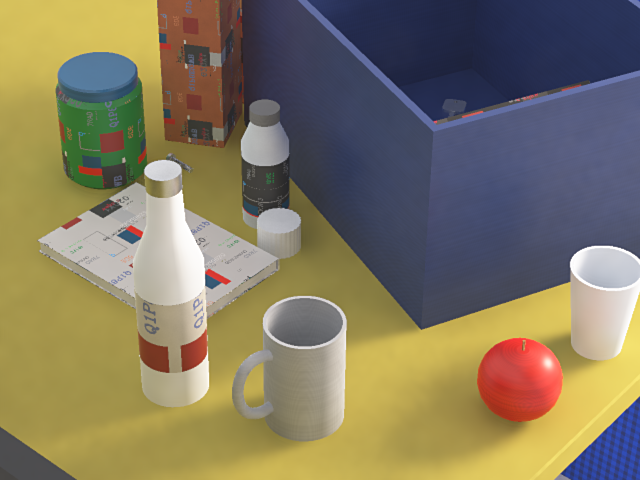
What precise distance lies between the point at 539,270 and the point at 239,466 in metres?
0.368

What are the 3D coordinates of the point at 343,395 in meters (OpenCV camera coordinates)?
(0.020, 0.134, 1.351)

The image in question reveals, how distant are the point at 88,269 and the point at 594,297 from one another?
485mm

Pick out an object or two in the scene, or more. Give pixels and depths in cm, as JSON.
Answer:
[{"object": "jar", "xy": [101, 120], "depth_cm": 159.4}, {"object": "cap", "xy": [279, 232], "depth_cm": 154.0}]

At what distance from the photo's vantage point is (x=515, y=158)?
1.403 meters

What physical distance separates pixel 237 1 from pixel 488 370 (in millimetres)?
552

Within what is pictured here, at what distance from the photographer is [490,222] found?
143.4cm

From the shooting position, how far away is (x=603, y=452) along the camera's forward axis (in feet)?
7.461

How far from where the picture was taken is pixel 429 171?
1.366 meters

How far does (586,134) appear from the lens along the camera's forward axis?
4.686ft

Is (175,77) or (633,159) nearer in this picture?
(633,159)

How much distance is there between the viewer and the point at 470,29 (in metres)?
1.822

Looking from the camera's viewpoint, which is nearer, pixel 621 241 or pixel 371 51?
pixel 621 241

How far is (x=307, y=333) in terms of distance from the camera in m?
1.364

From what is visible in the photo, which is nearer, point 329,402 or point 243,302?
point 329,402

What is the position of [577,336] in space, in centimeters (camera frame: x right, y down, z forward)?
(23.5, 8.8, 143.3)

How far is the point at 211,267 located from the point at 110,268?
98 mm

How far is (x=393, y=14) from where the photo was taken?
1758mm
